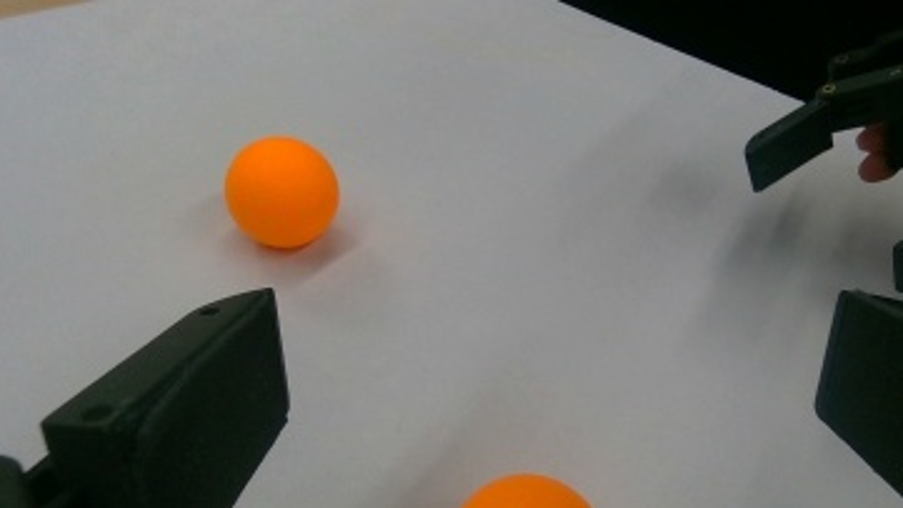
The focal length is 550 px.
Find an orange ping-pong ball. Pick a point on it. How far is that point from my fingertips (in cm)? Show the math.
Where the fingertips would meet: pixel (541, 310), depth ≈ 11.2 cm
Orange ping-pong ball: pixel (281, 181), depth ≈ 18.8 cm
Ahead = object depth - fingertip depth = 18.8 - 11.2 = 7.6 cm
Right of the fingertips ≈ -8.3 cm
Down from the fingertips ≈ -4.3 cm
Straight-line distance = sqrt(ahead^2 + right^2 + down^2) = sqrt(7.6^2 + (-8.3)^2 + (-4.3)^2) = 12.0 cm
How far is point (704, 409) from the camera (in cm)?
19.7
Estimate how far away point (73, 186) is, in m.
0.211
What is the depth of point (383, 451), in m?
0.164
